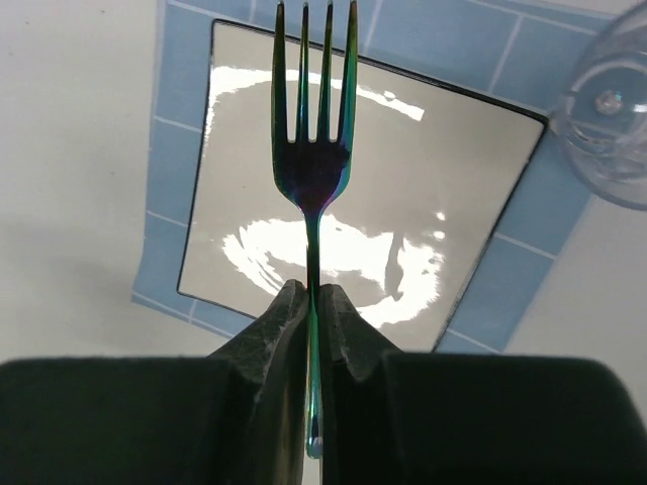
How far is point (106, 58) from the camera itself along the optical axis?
31.2 cm

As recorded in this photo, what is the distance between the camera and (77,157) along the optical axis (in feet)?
1.155

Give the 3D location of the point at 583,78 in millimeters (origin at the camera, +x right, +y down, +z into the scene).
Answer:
(154, -95, 230)

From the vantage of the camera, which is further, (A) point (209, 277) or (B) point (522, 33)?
(A) point (209, 277)

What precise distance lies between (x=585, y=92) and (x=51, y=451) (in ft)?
0.944

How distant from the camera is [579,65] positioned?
0.229 meters

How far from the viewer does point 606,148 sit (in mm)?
238

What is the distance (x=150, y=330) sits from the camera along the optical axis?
1.306 feet

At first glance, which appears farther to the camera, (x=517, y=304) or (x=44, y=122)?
(x=44, y=122)

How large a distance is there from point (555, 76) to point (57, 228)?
1.431 ft

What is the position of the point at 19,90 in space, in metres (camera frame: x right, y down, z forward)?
(-0.265, -0.131, 0.345)

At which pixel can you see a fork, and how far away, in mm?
[313, 152], 123 mm

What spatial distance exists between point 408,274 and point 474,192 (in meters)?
0.074

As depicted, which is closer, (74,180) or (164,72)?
(164,72)

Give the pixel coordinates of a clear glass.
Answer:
[607,102]

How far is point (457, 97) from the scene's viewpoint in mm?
237

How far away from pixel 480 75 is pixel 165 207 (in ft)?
0.862

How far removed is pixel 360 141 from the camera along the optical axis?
267mm

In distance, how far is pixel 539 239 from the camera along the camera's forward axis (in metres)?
0.265
